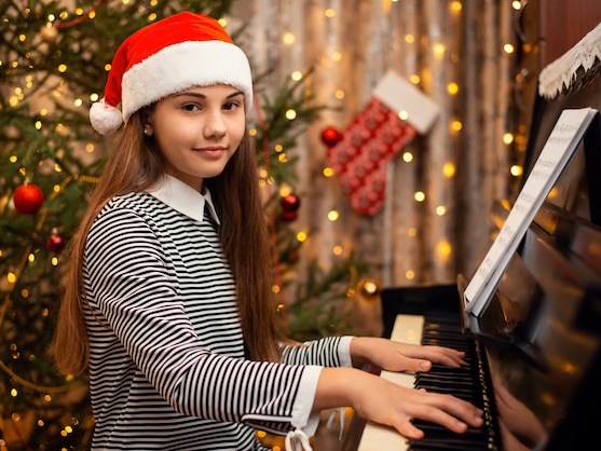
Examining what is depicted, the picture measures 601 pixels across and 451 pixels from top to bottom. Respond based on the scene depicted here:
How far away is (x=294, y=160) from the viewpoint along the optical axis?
2758mm

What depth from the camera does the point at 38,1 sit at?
92.0 inches

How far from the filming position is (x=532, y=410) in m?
0.91

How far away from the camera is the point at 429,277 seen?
333 centimetres

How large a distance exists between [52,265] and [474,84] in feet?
6.34

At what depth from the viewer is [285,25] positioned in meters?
3.29

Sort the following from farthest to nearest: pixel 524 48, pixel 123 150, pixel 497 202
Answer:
1. pixel 524 48
2. pixel 497 202
3. pixel 123 150

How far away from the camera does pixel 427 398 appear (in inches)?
39.4

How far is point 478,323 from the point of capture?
1.10 metres

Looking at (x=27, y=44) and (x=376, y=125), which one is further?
(x=376, y=125)

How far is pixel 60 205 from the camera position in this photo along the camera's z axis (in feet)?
7.38

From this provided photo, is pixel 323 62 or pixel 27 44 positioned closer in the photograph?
pixel 27 44

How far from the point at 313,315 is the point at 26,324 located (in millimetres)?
999

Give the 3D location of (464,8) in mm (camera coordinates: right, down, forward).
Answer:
(717, -950, 3205)

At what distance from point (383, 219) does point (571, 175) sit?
6.62 feet

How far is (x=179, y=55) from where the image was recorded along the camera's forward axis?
1.43m

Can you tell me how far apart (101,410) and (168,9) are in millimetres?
1662

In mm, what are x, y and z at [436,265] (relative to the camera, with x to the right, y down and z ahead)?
(607, 181, 3275)

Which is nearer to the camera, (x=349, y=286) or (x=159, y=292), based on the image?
(x=159, y=292)

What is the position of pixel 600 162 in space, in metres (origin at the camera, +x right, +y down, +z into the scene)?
(0.46, -0.10, 1.14)

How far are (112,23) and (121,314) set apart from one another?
1.47 m

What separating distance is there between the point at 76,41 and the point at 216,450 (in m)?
1.55

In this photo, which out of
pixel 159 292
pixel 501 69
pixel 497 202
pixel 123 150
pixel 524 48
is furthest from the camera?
pixel 501 69
